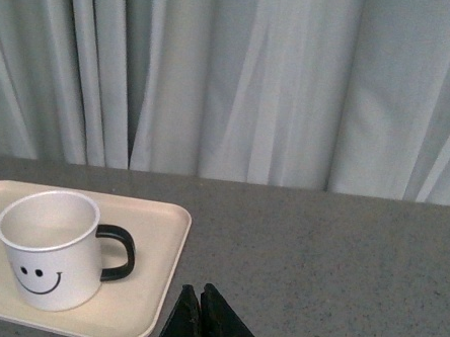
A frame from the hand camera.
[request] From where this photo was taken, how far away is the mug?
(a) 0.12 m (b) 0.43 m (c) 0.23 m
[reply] b
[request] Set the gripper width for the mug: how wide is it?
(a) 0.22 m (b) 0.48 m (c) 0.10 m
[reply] c
